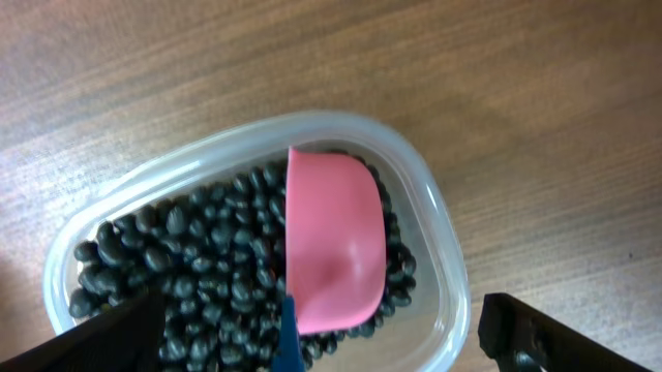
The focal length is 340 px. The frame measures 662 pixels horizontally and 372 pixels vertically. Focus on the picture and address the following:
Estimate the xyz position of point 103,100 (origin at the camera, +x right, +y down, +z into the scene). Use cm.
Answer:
(-13.3, -5.0, 19.8)

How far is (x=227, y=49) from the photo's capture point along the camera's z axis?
7.52 inches

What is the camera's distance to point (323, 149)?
129mm

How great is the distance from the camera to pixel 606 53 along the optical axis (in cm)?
18.0

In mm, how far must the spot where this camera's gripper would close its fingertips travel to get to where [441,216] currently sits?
54

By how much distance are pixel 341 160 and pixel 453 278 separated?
2.34 inches

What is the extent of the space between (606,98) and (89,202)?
0.31 meters

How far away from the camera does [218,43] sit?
0.19 metres

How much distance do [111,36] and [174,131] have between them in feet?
0.22

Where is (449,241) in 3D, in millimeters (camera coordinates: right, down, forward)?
(44, 20, 121)

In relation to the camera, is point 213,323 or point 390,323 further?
point 390,323

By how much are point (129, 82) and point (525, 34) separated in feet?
0.74

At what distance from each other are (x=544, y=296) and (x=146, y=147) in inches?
9.92

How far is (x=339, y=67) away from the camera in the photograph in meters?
0.19

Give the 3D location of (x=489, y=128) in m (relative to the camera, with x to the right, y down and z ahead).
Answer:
(0.091, -0.032, 0.187)

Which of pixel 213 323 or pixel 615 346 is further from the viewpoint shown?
pixel 615 346

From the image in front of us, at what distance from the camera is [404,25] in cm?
18.4

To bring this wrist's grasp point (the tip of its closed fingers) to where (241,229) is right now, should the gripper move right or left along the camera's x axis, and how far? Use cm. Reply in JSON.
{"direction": "left", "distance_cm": 3.8}

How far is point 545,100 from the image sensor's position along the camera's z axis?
184 mm

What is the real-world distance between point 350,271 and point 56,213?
19.7cm

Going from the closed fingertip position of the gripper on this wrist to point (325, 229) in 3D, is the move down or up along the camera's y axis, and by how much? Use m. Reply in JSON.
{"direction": "up", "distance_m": 0.019}

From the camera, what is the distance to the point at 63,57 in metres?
0.20

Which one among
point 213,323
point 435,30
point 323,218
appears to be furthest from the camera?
point 435,30

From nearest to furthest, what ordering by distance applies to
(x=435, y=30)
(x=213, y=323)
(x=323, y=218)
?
(x=323, y=218), (x=213, y=323), (x=435, y=30)

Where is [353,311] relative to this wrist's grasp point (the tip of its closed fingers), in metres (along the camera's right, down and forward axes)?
(0.010, 0.013, 0.032)

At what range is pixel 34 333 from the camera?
21.7 centimetres
